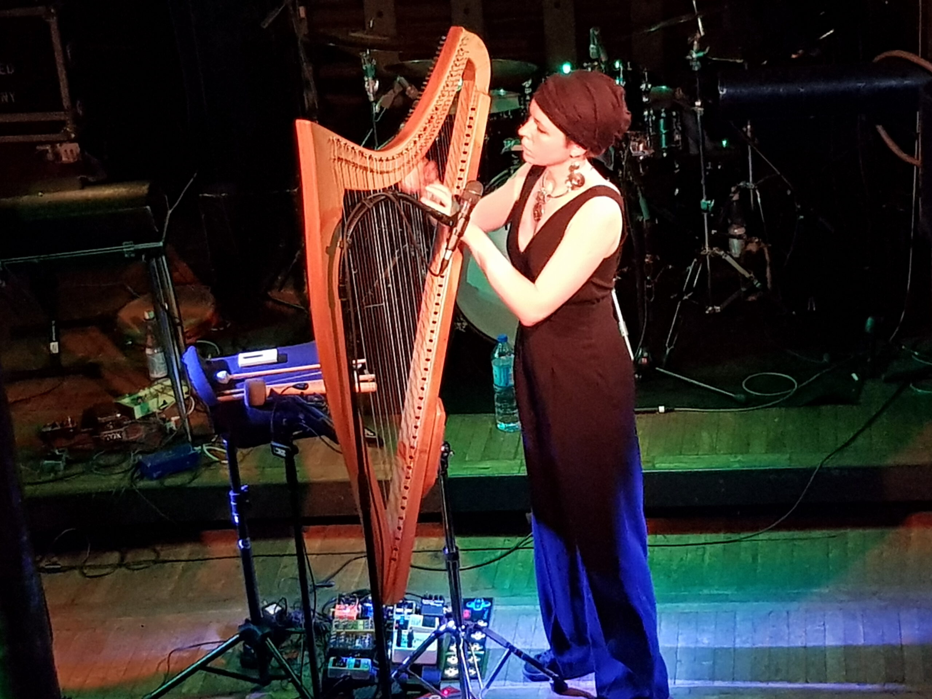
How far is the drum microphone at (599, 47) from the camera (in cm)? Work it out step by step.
Edge pixels: (591, 27), (601, 63)
True span across the line of sight: about 16.1 cm
Span in the image = sqrt((601 - 591)^2 + (63 - 27)^2) = 37 px
Focal length: about 1230 px
Distance = focal length * true span / span in the image = 1230 * 16.1 / 37 = 535.2 cm
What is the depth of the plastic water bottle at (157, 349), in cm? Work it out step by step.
Edge pixels: (145, 311), (159, 379)
True span across the line of sight: about 31.8 cm
Span in the image = sqrt((159 - 145)^2 + (379 - 311)^2) = 69 px
Distance = focal length * true span / span in the image = 1230 * 31.8 / 69 = 566.9 cm
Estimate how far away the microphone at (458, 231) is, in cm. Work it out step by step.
Edge pixels: (479, 181), (436, 273)
True span across the line of sight: about 22.3 cm
Span in the image = sqrt((479 - 436)^2 + (273 - 181)^2) = 102 px
Distance = focal length * true span / span in the image = 1230 * 22.3 / 102 = 268.9 cm
